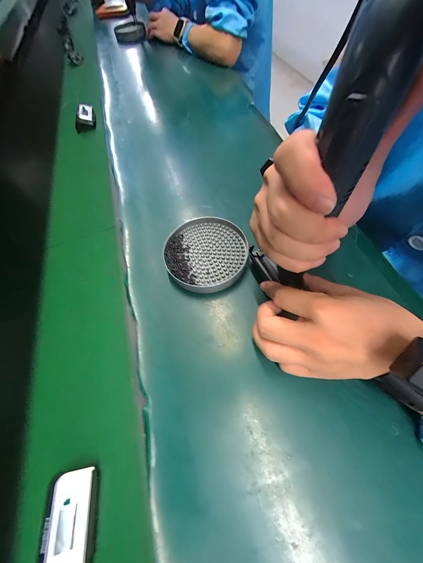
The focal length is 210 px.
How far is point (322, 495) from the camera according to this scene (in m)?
0.183

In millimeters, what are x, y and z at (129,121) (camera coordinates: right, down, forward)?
(-195, -380, 506)

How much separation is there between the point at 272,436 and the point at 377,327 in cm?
13.8

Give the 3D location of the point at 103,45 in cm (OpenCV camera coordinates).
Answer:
(-34.5, -75.8, 68.4)

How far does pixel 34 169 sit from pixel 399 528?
1511 millimetres

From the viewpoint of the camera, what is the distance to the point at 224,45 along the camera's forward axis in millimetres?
551

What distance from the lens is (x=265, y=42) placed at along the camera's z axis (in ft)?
2.323

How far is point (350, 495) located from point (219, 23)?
0.890m

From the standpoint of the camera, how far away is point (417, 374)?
0.134 m

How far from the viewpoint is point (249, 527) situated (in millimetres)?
177

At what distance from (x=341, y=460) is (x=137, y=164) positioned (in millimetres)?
533

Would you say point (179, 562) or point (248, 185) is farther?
point (248, 185)

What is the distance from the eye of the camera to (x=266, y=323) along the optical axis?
20.5cm

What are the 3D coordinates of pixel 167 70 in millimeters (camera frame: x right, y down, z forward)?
(-134, -647, 654)

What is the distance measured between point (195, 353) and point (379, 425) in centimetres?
19.1

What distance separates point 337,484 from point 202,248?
28.0 centimetres

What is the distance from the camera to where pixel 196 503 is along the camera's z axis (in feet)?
0.606

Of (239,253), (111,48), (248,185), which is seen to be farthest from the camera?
(111,48)

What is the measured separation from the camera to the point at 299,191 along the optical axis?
0.133 meters

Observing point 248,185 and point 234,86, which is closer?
point 248,185

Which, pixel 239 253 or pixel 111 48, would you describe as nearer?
pixel 239 253

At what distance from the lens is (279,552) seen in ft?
0.557

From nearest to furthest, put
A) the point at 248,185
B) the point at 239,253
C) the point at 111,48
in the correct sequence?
the point at 239,253, the point at 248,185, the point at 111,48
